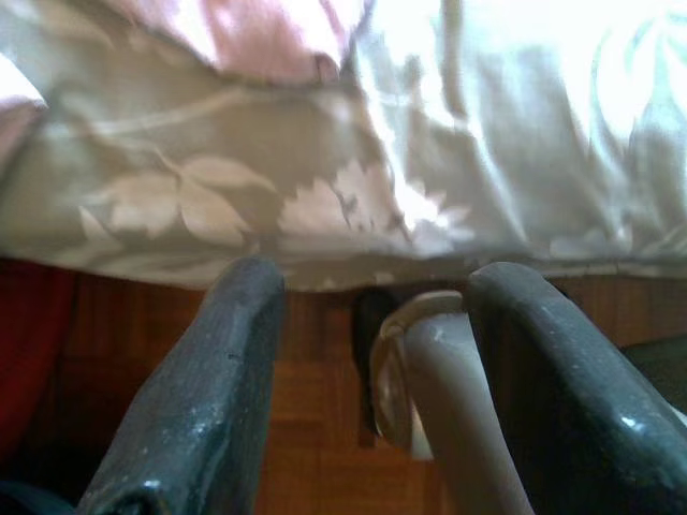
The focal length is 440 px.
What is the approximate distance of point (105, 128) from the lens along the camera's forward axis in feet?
0.672

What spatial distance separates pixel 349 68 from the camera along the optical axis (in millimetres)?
200

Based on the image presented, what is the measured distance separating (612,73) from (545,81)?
32 mm

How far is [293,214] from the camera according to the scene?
230 millimetres

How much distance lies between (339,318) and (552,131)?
18.92 inches

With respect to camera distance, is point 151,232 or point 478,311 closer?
point 478,311

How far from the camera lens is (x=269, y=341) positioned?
3.20 inches

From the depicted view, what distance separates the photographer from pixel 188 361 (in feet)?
0.201

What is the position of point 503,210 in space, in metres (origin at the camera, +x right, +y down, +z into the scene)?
(0.085, -0.024, 0.230)

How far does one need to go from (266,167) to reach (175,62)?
2.37 inches

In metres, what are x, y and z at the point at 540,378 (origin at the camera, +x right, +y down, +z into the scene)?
(0.031, 0.019, 0.067)

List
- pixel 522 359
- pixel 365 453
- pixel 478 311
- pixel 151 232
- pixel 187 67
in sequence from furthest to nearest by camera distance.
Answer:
1. pixel 365 453
2. pixel 151 232
3. pixel 187 67
4. pixel 478 311
5. pixel 522 359

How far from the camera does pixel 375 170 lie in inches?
8.57

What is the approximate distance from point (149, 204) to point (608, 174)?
0.235 m

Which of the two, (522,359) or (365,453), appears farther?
(365,453)

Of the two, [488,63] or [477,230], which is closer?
[488,63]

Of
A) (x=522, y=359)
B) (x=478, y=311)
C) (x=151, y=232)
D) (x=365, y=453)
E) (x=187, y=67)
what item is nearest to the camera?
(x=522, y=359)

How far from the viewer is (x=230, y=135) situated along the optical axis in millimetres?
206

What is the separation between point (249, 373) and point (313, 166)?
16.3 cm

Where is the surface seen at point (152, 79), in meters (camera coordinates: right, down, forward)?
(-0.086, -0.080, 0.195)

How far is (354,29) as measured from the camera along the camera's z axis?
0.199 metres

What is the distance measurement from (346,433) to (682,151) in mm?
576

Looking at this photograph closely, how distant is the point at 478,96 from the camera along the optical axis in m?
0.207
